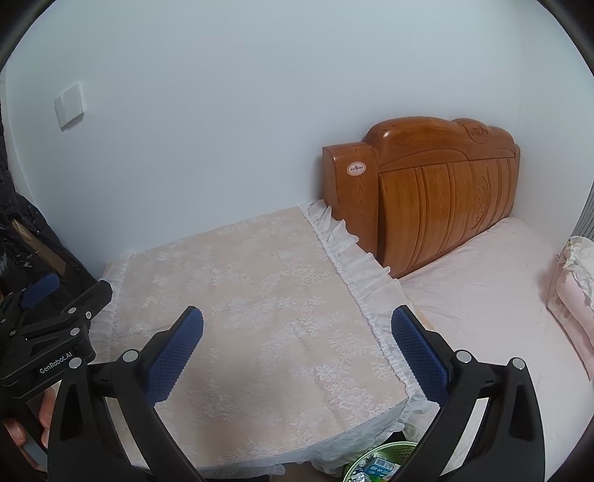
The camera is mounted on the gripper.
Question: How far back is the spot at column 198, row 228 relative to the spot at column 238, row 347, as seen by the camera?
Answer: 25.4 cm

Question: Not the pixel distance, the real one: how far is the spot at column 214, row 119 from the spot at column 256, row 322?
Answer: 46.8 cm

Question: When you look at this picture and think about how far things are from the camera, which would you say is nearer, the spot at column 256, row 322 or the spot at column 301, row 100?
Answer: the spot at column 256, row 322

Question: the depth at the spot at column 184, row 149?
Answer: 48.3 cm

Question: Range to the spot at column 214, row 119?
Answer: 46.5 cm

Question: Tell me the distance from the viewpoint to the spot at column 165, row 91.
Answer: 37.5 cm

